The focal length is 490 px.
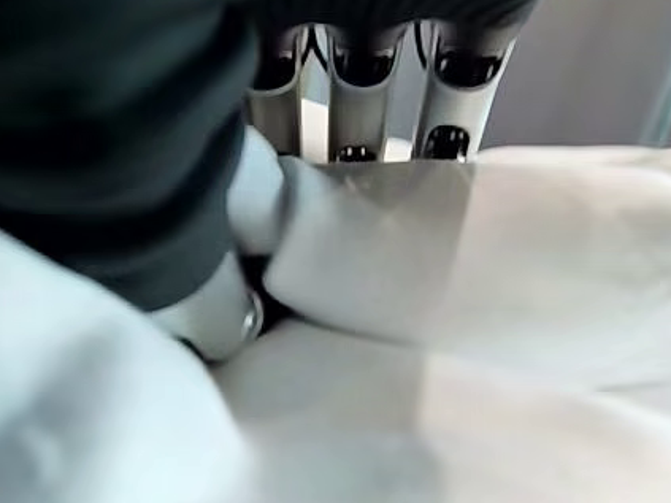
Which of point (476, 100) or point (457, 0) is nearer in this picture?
point (457, 0)

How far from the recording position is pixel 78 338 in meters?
0.080

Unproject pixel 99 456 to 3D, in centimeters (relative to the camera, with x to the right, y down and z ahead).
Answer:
(-3.7, 3.2, 7.6)

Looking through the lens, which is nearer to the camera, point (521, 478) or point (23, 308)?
point (23, 308)

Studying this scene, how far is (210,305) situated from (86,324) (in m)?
0.025

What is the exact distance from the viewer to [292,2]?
0.238 feet

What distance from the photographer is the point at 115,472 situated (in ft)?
0.254

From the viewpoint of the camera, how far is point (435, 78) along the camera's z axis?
11.1cm

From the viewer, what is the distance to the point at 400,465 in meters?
0.112

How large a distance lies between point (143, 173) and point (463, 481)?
9.4 centimetres

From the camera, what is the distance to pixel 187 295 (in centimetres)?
9.4

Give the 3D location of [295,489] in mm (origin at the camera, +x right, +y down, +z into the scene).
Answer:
(-9, 52, 105)

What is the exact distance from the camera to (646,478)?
11.7 cm

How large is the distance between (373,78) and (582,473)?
0.107m

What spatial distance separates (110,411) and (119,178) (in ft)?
0.126

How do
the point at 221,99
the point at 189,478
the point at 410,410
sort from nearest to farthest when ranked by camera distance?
the point at 221,99
the point at 189,478
the point at 410,410

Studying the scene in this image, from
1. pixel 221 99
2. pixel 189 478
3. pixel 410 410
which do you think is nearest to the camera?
pixel 221 99

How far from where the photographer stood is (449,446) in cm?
11.6

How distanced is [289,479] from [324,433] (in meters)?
0.013

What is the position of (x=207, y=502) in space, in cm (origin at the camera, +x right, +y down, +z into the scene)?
(-2.6, 5.0, 9.6)

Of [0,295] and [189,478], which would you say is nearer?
[0,295]

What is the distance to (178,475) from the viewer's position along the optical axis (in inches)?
3.55

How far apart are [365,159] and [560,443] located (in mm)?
88
